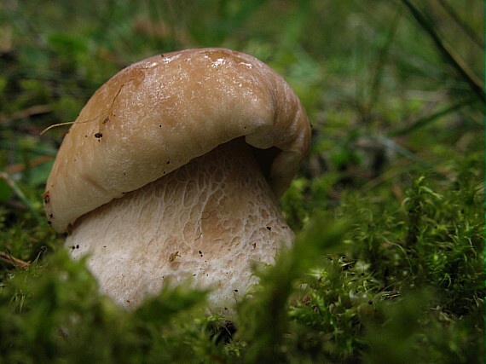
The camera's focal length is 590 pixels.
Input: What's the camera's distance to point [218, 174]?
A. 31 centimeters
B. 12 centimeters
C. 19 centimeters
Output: C.
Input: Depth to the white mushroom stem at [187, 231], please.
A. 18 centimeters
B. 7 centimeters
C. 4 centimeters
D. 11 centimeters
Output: A.
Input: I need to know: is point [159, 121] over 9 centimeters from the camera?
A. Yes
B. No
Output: A.
